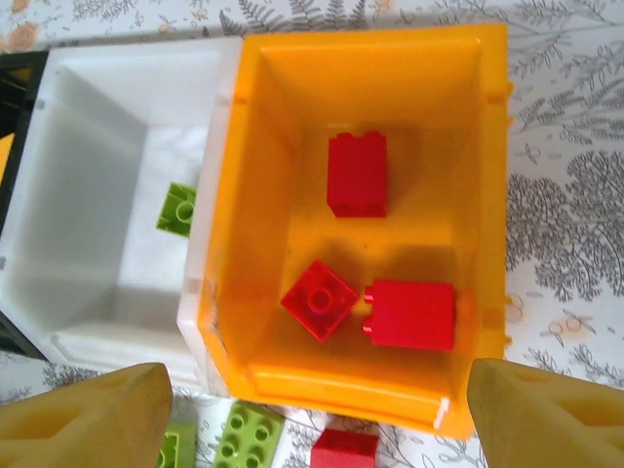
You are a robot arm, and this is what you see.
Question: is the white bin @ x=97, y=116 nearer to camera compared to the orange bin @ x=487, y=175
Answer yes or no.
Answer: no

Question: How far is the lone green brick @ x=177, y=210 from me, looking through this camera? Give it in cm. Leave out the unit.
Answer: 23.8

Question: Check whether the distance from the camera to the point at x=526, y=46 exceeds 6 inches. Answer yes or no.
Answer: yes

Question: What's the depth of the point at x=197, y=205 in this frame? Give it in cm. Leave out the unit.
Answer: 17.4

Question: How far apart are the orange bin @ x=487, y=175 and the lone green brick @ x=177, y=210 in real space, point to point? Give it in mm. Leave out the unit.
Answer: 178

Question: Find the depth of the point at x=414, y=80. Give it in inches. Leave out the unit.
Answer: 7.3

